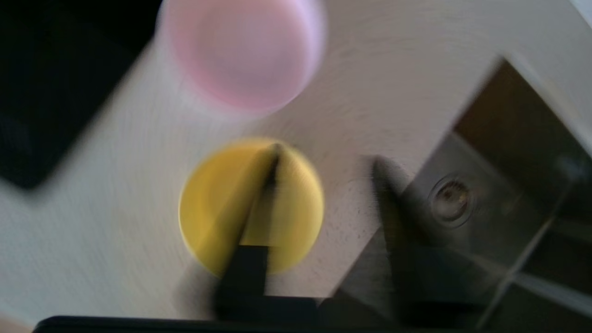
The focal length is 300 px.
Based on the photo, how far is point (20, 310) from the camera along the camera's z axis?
0.857ft

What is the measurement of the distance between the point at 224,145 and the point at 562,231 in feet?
2.461

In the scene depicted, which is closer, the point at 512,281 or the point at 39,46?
the point at 39,46

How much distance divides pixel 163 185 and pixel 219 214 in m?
0.057

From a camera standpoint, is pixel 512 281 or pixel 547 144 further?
pixel 512 281

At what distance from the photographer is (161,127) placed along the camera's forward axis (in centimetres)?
27.2

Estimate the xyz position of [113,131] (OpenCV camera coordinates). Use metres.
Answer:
(-0.156, -0.030, 0.263)

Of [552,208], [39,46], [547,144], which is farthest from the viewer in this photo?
[552,208]

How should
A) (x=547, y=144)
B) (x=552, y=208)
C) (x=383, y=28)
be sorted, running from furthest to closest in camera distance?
(x=552, y=208) > (x=547, y=144) > (x=383, y=28)

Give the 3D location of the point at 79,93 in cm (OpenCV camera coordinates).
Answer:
(-17.9, -6.0, 25.3)

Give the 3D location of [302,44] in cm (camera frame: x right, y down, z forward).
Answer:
(0.6, -11.0, 27.7)

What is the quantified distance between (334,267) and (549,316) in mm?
546

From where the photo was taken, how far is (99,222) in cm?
26.9

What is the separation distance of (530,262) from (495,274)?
0.256 feet

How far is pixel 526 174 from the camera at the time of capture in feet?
1.959

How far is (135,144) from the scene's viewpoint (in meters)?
0.269

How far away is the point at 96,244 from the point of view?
10.60 inches

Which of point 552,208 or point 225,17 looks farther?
point 552,208

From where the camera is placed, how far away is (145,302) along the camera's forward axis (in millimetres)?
284

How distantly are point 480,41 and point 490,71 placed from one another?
3.6cm

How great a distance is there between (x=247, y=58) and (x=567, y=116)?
42.4 centimetres

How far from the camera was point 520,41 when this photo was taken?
0.362 m

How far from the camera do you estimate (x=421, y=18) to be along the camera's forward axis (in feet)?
1.058
